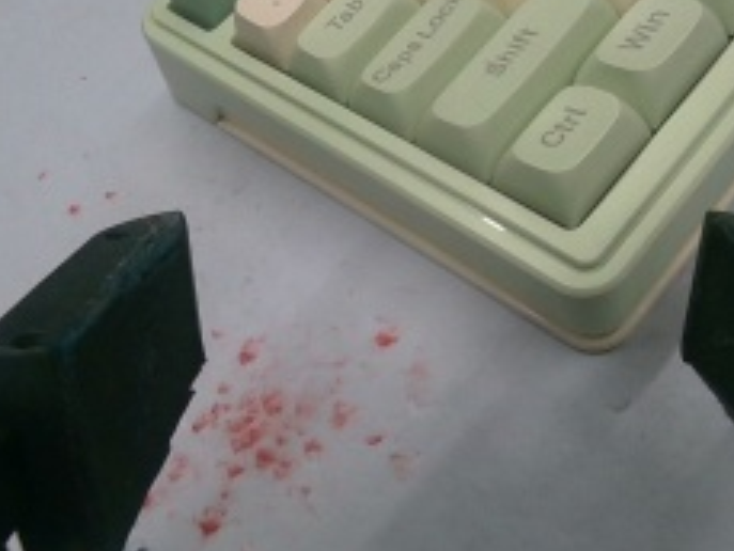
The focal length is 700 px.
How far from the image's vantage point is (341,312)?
5.87 inches

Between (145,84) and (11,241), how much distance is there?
0.202 ft

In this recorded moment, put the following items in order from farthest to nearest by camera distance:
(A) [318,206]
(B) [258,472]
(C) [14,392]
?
1. (A) [318,206]
2. (B) [258,472]
3. (C) [14,392]

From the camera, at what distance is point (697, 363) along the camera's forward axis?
0.106 m

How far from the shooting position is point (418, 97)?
0.432 feet

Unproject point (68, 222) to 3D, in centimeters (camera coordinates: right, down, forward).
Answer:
(-8.3, -1.5, 19.9)

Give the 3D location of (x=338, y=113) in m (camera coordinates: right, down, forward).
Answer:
(-0.006, -0.032, 0.141)

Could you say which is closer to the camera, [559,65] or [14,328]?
[14,328]

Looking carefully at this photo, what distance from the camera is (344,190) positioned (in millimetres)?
159

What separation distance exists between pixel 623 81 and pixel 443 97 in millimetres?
31

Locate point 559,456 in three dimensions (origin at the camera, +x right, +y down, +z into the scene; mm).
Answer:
(33, 31, 117)

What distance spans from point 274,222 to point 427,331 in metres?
0.052

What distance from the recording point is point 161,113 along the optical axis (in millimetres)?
209

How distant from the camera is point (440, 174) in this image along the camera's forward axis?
4.97 inches

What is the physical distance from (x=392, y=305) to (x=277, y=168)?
2.18 inches

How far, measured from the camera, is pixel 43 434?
0.074m

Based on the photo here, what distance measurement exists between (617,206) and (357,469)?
0.067 m

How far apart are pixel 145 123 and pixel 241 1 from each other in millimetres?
67

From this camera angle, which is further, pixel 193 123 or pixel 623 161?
pixel 193 123

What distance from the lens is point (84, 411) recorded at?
0.075 metres

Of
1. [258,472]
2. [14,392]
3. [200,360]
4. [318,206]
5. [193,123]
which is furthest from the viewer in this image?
[193,123]

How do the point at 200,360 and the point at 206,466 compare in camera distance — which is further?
the point at 206,466

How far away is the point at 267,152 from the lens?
0.178 meters
